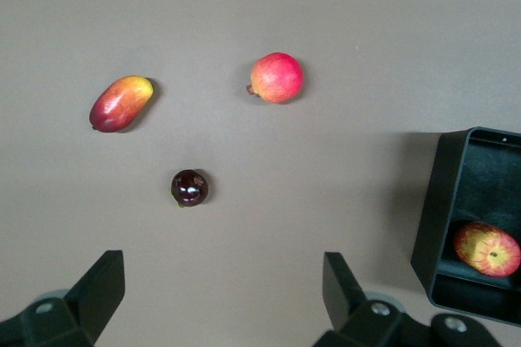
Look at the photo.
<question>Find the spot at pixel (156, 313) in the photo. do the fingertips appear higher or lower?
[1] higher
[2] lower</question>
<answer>[1]</answer>
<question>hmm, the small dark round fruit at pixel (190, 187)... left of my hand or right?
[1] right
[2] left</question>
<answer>[2]</answer>
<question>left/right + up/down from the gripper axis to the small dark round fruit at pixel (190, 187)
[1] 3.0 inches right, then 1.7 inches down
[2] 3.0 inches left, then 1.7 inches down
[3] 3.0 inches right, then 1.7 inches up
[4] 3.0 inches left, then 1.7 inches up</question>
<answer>[2]</answer>
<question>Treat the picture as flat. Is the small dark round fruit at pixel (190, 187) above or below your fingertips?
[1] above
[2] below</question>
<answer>[1]</answer>
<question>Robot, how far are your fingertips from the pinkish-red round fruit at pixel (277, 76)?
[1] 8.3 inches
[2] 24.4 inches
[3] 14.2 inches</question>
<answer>[3]</answer>
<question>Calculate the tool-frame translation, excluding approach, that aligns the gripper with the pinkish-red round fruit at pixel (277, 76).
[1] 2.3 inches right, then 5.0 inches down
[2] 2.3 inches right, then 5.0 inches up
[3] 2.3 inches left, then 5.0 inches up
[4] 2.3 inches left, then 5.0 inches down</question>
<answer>[2]</answer>
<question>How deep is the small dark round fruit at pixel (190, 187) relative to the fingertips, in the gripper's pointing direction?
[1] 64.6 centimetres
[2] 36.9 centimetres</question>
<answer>[2]</answer>
